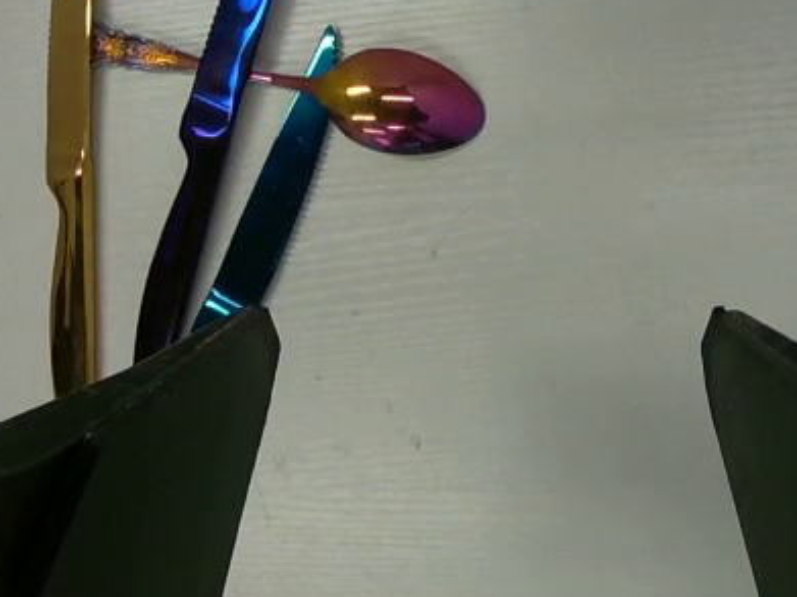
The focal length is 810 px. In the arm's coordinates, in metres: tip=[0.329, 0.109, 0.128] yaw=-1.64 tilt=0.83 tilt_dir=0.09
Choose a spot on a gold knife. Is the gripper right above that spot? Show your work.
Gold knife: at (72, 178)
Spot straight below the gripper: (551, 260)
Offset right in the image ≈ -0.178 m
Offset up in the image ≈ 0.029 m
Image right, in the arm's axes = (cos(yaw), sin(yaw)) = (cos(-1.64), sin(-1.64)) = (-0.069, -0.998)
Image up, in the arm's axes = (-sin(yaw), cos(yaw)) = (0.998, -0.069)
Move = offset right × image right + offset up × image up = -0.178 × (-0.069, -0.998) + 0.029 × (0.998, -0.069) = (0.041, 0.176) m
Target = tip + move = (0.329, 0.109) + (0.041, 0.176) = (0.370, 0.285) m
Length of the move = √(0.041² + 0.176²) = 0.181 m
Lined up (within 0.02 m)? 0.181 ≥ 0.02, so no
